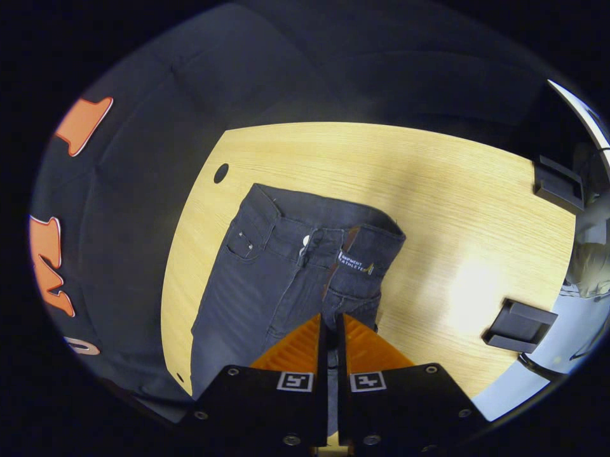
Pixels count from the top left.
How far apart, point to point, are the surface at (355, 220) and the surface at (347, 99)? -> 23.9 inches.
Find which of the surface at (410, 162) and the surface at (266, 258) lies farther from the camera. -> The surface at (266, 258).
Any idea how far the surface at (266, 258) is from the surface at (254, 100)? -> 21.5 inches.
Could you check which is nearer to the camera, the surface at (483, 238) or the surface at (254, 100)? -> The surface at (483, 238).
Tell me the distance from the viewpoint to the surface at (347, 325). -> 4.6 inches.
